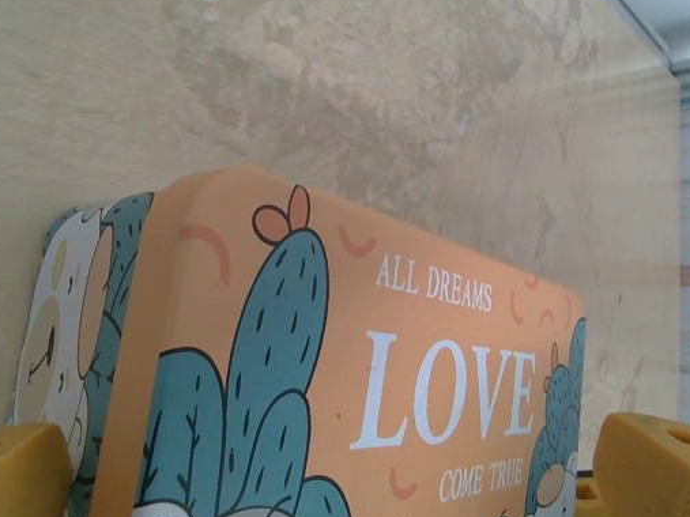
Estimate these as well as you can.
What's the additional depth of the spot at 481,101 compared with the box at 437,374, in inches? Leave out the unit.
6.5
What's the additional depth of the spot at 662,159 compared with the spot at 125,369, in inches? Leave out the unit.
19.5
What's the additional depth of the spot at 659,403 compared with the spot at 456,230, in inches? Leave out the unit.
11.2
What's the additional depth of the spot at 622,199 compared with the spot at 372,418, in inches? Leave out the unit.
14.5
Measure the straight-line distance from the spot at 622,199 to the box at 437,374. (in inches) Leave out the unit.
16.6
Work out how far the spot at 659,403 is from the spot at 456,230. (in inches) Leave out the unit.
16.7
